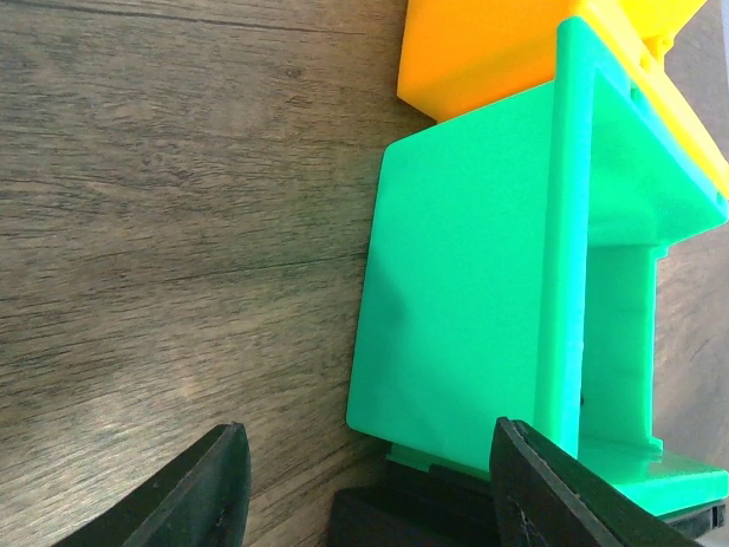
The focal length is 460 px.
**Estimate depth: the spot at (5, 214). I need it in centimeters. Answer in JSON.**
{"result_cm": 10.1}

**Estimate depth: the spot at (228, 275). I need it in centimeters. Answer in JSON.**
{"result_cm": 13.3}

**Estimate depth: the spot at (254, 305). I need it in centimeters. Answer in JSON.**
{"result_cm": 13.8}

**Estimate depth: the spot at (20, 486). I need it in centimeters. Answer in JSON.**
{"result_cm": 10.0}

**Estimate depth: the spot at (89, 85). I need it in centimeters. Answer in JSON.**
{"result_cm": 11.3}

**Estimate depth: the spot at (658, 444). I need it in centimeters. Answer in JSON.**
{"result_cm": 22.3}

